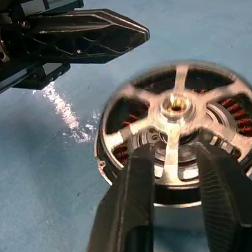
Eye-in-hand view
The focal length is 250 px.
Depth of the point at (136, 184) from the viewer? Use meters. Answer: The depth is 0.071 m.
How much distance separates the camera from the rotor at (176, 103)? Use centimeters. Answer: About 11.2 cm.
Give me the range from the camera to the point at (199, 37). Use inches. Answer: Approximately 10.1 in.
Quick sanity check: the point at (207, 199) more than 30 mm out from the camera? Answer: yes
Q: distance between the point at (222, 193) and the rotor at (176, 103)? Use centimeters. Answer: 5.4 cm or so.
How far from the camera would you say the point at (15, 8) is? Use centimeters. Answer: The point at (15, 8) sits about 14.0 cm away.
